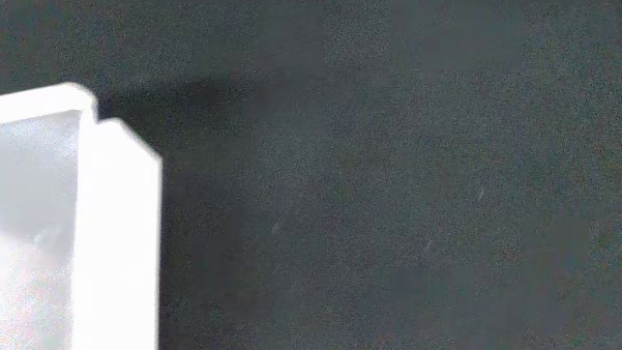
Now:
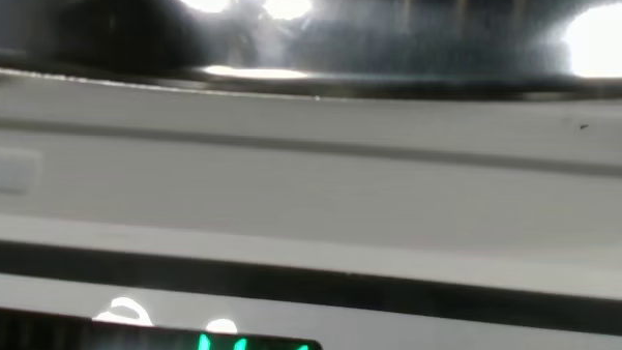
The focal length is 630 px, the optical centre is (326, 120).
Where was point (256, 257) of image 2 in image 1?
out of view
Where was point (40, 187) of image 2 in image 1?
out of view
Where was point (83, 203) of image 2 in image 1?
out of view
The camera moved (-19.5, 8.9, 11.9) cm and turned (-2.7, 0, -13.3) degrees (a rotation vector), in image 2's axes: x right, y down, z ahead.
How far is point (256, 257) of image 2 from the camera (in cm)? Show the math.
Same point in image 1: out of view, so can't triangulate
Depth ≈ 11.5 cm
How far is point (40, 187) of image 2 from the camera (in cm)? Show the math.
Same point in image 1: out of view, so can't triangulate
Depth ≈ 12.0 cm
